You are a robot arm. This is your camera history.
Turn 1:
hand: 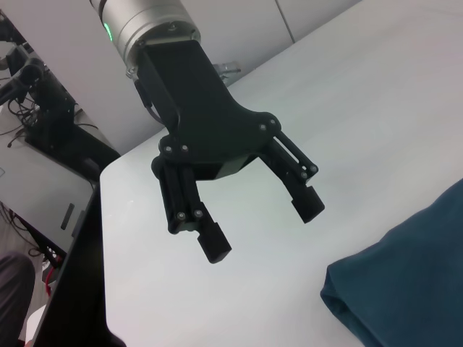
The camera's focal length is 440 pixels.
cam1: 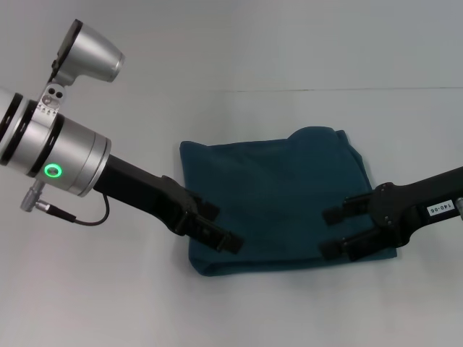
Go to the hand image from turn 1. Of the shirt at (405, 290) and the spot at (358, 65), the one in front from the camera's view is the shirt at (405, 290).
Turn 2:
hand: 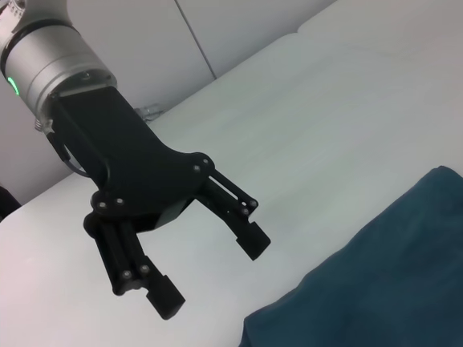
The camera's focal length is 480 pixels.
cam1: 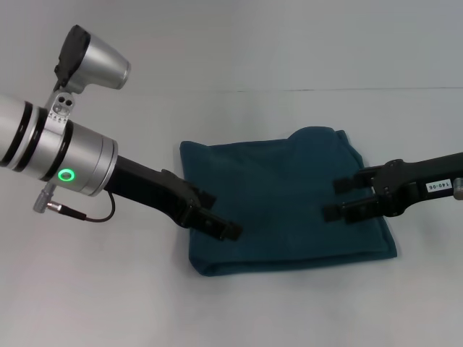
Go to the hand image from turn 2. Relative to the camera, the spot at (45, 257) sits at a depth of 64.0 cm.
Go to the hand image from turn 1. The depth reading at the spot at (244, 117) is 27.8 cm.
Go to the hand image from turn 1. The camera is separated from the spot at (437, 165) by 42.6 cm.
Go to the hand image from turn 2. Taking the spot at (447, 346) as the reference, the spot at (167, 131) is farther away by 46.3 cm.
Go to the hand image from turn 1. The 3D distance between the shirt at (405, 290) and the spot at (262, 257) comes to 18.0 cm.
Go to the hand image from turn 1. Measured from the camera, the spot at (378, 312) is 29.1 cm away.
